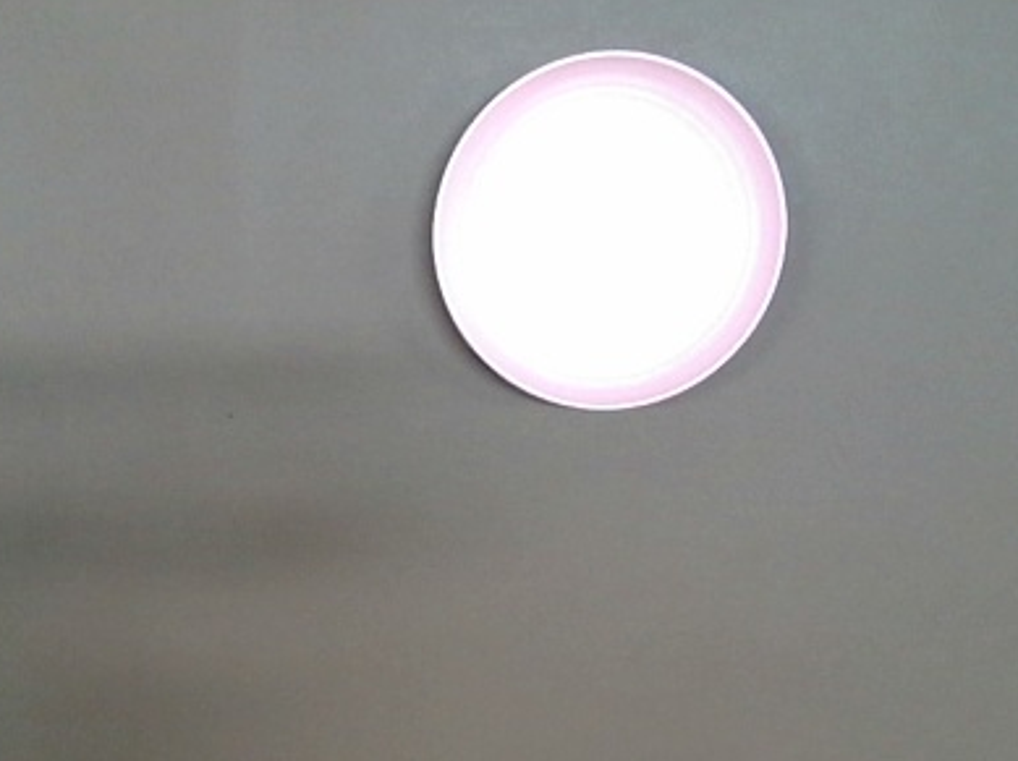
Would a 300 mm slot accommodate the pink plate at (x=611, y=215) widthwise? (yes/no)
yes

